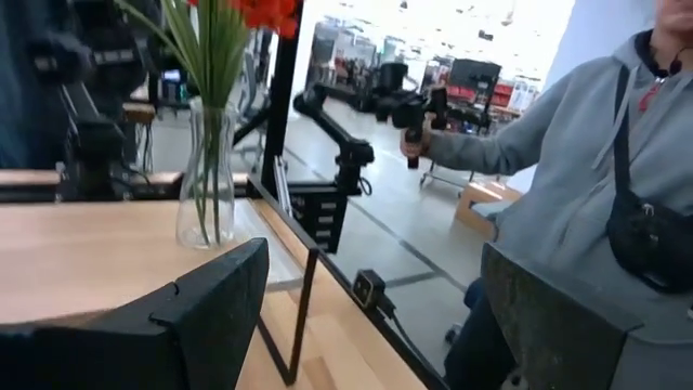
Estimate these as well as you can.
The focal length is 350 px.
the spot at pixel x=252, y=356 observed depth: 1.4 feet
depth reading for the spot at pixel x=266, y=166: 2.8 feet
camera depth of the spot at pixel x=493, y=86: 11.5 feet
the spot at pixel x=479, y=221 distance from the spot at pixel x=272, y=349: 10.3 feet
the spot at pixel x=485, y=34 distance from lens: 13.9 feet
